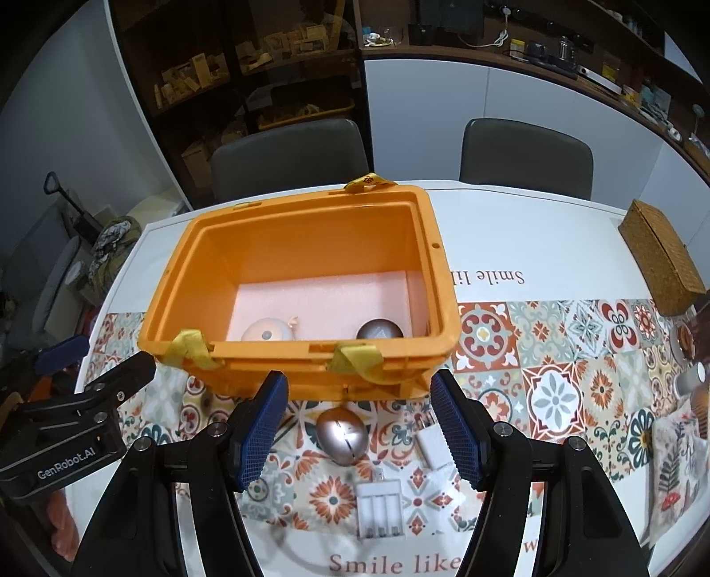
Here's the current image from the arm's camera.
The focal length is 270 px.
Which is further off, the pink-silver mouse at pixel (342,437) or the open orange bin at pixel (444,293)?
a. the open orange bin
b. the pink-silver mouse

b.

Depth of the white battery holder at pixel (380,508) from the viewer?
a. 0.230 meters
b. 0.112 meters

a.

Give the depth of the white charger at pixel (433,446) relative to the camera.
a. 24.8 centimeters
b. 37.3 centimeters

a.

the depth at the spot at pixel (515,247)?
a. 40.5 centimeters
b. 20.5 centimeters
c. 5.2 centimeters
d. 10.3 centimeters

a.

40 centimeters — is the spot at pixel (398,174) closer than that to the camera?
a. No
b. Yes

a.

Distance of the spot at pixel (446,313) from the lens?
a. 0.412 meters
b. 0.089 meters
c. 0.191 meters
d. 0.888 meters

c.

